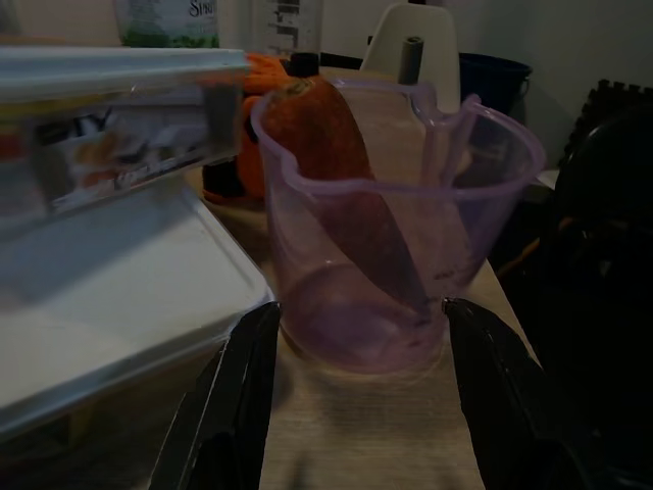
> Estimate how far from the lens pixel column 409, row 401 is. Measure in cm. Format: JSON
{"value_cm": 19.2}
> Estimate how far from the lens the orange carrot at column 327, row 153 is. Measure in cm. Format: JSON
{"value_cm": 16.0}
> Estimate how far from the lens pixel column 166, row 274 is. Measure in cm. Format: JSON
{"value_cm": 17.1}
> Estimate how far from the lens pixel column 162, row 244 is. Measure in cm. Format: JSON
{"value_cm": 18.4}
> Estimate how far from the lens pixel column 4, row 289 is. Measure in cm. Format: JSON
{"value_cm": 15.2}
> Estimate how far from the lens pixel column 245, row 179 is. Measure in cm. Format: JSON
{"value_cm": 31.5}
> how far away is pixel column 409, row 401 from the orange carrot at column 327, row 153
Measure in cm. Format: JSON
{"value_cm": 12.0}
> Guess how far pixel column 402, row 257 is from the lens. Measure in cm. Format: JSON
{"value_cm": 15.1}
